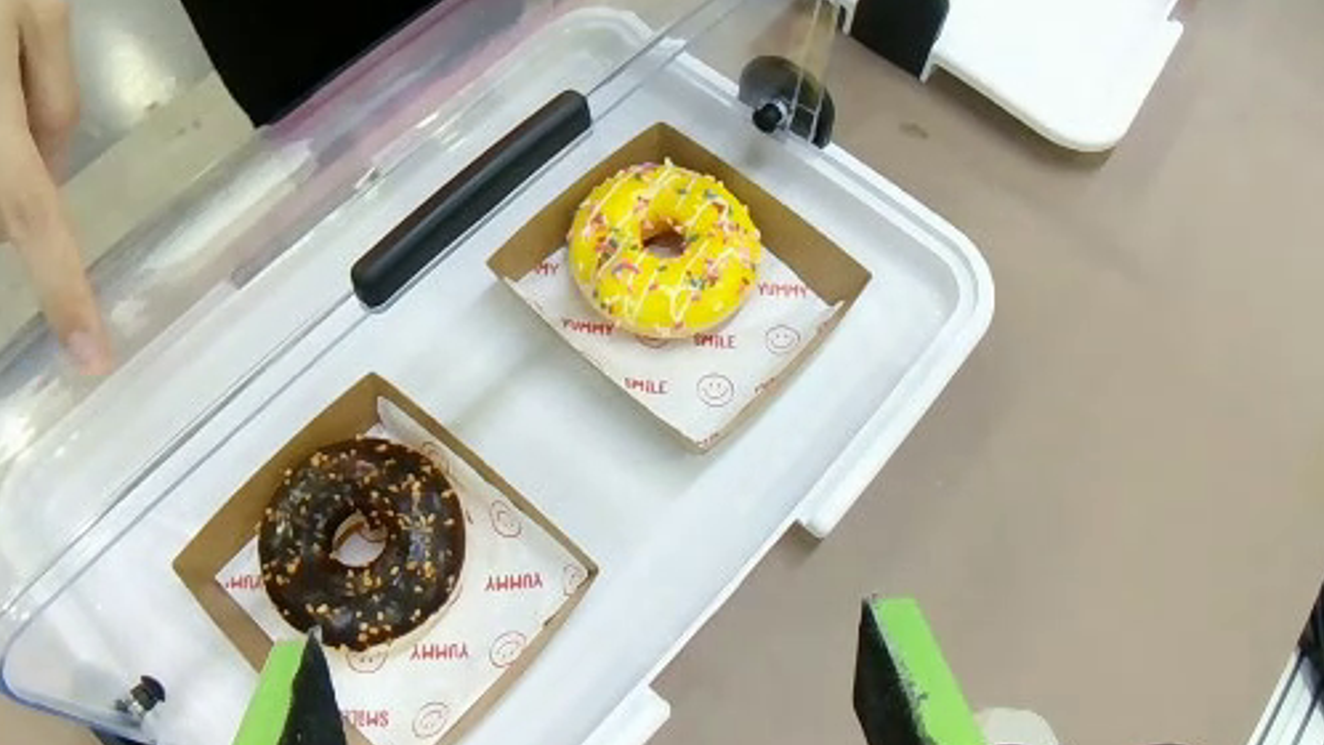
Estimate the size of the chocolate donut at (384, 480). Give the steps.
True size ≈ 9.1 cm
Edge pixels: (361, 440), (361, 647)
Size in pixels = 647 - 440 = 207 px
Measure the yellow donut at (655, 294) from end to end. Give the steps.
True size ≈ 9.0 cm
Edge pixels: (600, 187), (728, 315)
Size in pixels = sqrt((728 - 600)^2 + (315 - 187)^2) = 181 px
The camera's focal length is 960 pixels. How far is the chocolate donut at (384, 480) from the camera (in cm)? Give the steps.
Distance = focal length * true size / size in pixels = 960 * 9.1 / 207 = 42.2 cm
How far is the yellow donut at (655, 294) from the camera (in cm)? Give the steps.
Distance = focal length * true size / size in pixels = 960 * 9.0 / 181 = 47.7 cm
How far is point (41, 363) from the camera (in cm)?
28.4
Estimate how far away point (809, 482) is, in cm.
43.3
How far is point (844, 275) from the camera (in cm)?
46.6
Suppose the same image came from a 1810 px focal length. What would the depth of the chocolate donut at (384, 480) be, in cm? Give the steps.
Distance = focal length * true size / size in pixels = 1810 * 9.1 / 207 = 79.6 cm
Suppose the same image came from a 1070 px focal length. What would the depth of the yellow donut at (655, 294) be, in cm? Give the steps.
Distance = focal length * true size / size in pixels = 1070 * 9.0 / 181 = 53.2 cm
